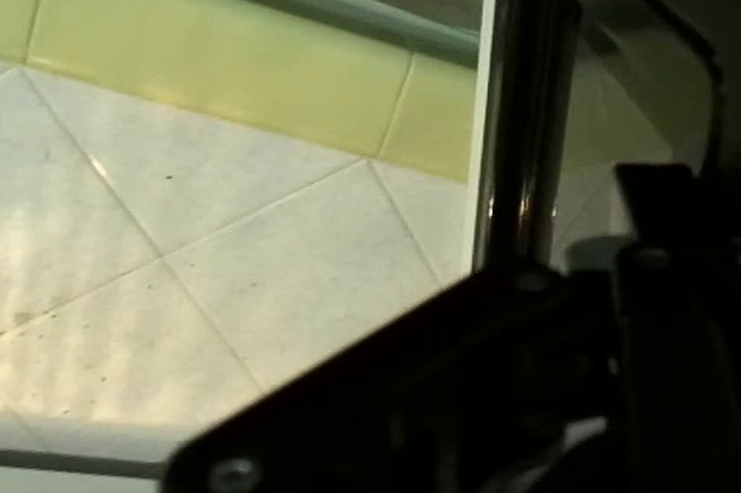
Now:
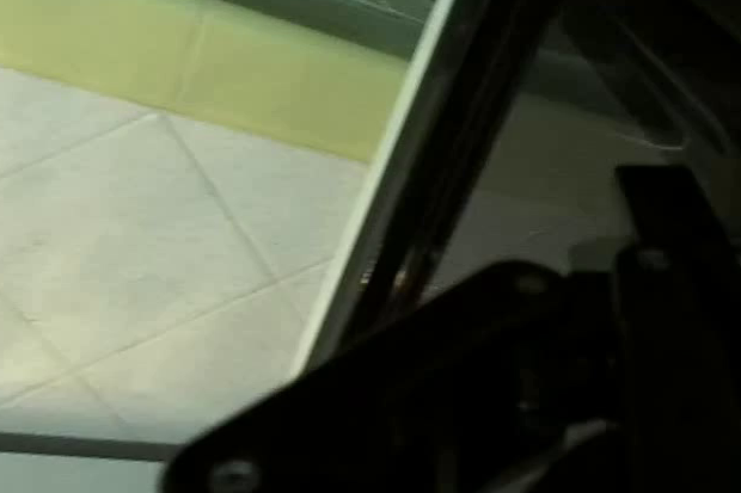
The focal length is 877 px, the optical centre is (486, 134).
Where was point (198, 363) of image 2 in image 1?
hidden
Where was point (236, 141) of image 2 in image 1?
[431, 186]
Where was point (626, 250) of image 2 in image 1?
on the gripper
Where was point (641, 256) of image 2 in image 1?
on the gripper
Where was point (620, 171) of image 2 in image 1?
on the gripper
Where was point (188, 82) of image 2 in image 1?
[392, 132]
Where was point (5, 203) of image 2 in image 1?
[229, 248]
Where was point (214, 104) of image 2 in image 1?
[413, 152]
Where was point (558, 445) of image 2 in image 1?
on the gripper
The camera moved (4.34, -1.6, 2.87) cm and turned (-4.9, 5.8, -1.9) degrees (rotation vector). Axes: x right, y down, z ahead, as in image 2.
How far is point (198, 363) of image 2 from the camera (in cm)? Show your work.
Same point in image 1: hidden, so can't triangulate
Estimated depth ≈ 46.1 cm
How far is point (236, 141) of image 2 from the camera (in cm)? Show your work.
Same point in image 1: (431, 186)
Lens distortion: small
Without the rotation = (431, 186) rotated by (4.9, -5.8, 1.9) degrees = (341, 108)
Shift in x = 341 - 236 = 105 px
Pixels from centre = 341 - 486 = -145 px
Depth = (focal length × move right - pixels from centre × move ahead) / shift = (877 × 4.34 - (-145) × 2.87) / 105 = (3806.18 - (-416.15)) / 105 = 4222.33 / 105 = 40.2 cm
